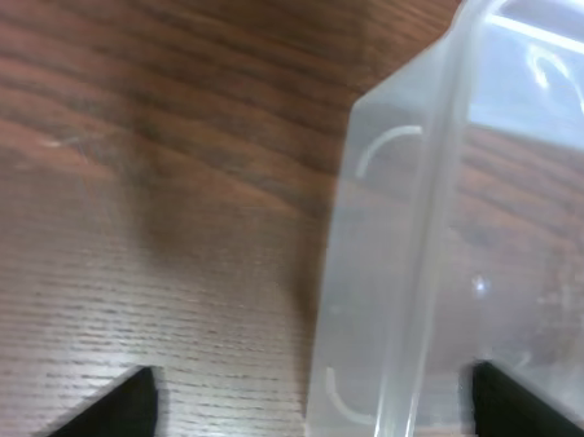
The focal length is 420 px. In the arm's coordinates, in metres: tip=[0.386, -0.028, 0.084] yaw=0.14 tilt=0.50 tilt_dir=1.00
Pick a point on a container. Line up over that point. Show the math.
Container: pixel (531, 251)
Where the gripper would land: (253, 292)
Error right in the picture ≈ 0.152 m
Error up in the picture ≈ 0.014 m
Picture right, in the arm's axes = (cos(yaw), sin(yaw)) = (cos(0.14), sin(0.14)) = (0.990, 0.140)
Picture up, in the arm's axes = (-sin(yaw), cos(yaw)) = (-0.140, 0.990)
Move = error right * picture right + error up * picture up = 0.152 * (0.990, 0.140) + 0.014 * (-0.140, 0.990) = (0.149, 0.035) m
Goal = tip + move = (0.386, -0.028) + (0.149, 0.035) = (0.535, 0.007) m
Distance to move = sqrt(0.149^2 + 0.035^2) = 0.153 m
Lined up already (within 0.02 m)? 0.153 >= 0.02, so no
